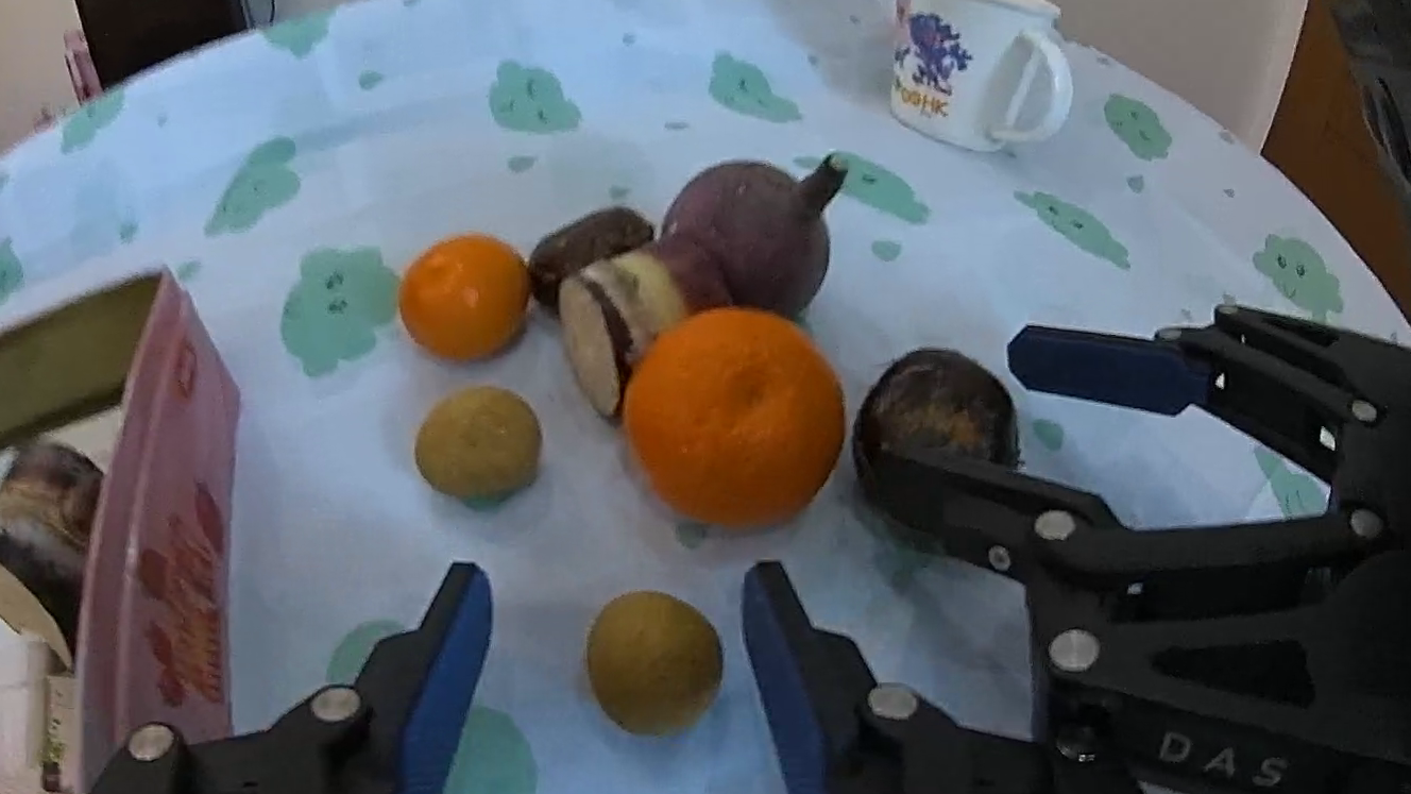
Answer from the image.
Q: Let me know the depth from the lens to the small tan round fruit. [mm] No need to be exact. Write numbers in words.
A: One hundred five millimetres.
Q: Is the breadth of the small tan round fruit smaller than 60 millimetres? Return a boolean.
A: True
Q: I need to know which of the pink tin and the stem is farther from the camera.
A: The stem.
